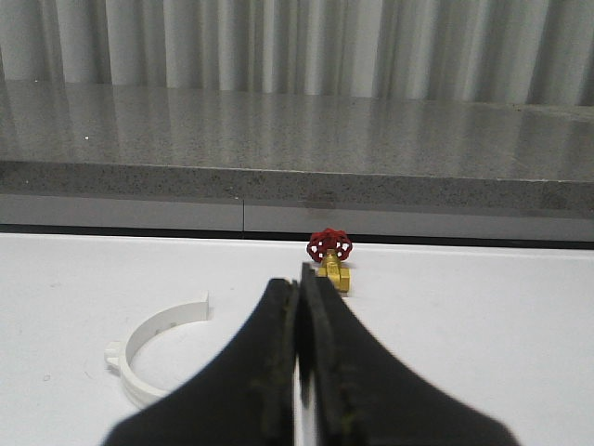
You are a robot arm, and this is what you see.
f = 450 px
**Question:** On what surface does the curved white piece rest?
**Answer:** The curved white piece rests on the white tabletop.

**Question:** The point at (153,376) is it farther from camera than the point at (513,247)?
**Answer:** No

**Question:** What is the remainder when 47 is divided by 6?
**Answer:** The remainder is 5.

**Question:** Does the red handwheel at (329,241) sit beyond the 40 cm mark from the camera?
**Answer:** Yes

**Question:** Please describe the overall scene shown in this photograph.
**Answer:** The photograph shows a white work surface with a curved white piece on the left and a small red and yellow object farther back. Dark gripper fingers extend into the view from the bottom, and a speckled grey ledge stands behind the work surface with vertical grey panels beyond it.

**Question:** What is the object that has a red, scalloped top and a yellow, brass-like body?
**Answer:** It appears to be a small valve with a handwheel.

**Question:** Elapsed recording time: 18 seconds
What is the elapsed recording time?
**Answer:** The elapsed recording time is 18 seconds.

